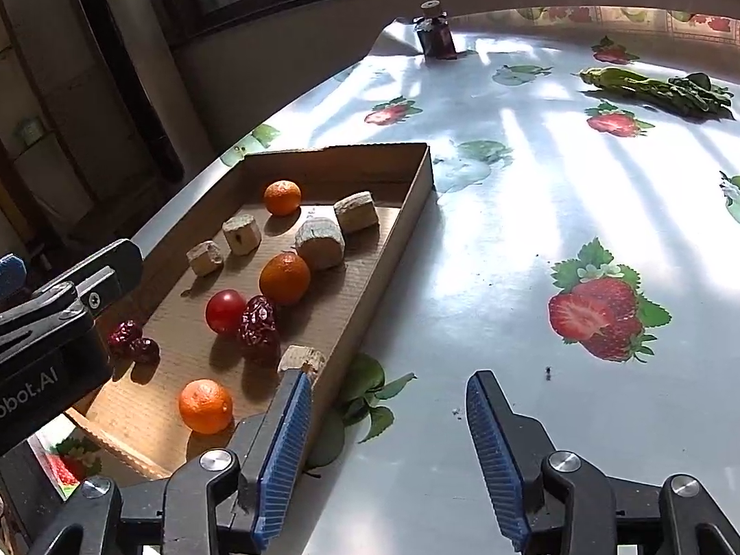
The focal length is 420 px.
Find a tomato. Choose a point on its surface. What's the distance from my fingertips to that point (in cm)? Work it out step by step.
Where the fingertips would meet: at (389, 386), depth ≈ 12.9 cm
Tomato: at (226, 305), depth ≈ 25.9 cm
Ahead = object depth - fingertip depth = 25.9 - 12.9 = 13.0 cm
Right of the fingertips ≈ -10.4 cm
Down from the fingertips ≈ -1.3 cm
Total distance = √(ahead² + right² + down²) = √(13.0² + (-10.4)² + (-1.3)²) = 16.7 cm
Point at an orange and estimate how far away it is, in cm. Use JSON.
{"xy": [204, 401], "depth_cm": 20.5}
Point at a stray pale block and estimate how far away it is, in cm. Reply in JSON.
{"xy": [241, 231], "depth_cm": 32.9}
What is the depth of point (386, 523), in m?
0.17
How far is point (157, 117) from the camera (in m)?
1.63
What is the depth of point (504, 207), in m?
0.31
